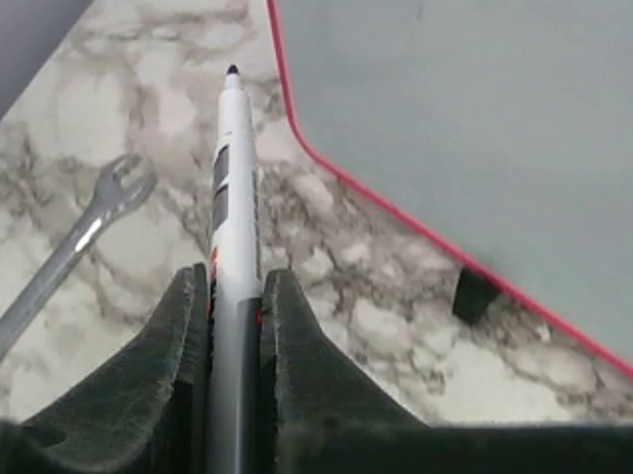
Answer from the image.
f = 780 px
The spot at pixel (292, 187) is further than the spot at pixel (288, 373) by how much? No need to be exact.

roughly 0.39 m

what is distance between the spot at pixel (520, 387) and the spot at pixel (338, 272)
No need to be exact.

roughly 0.12 m

Tell me the distance from the camera to the spot at pixel (284, 42). No need to be exact.

roughly 0.42 m

Judge whether the spot at pixel (576, 338) lies more than 0.16 m away from the camera. Answer yes or no.

yes

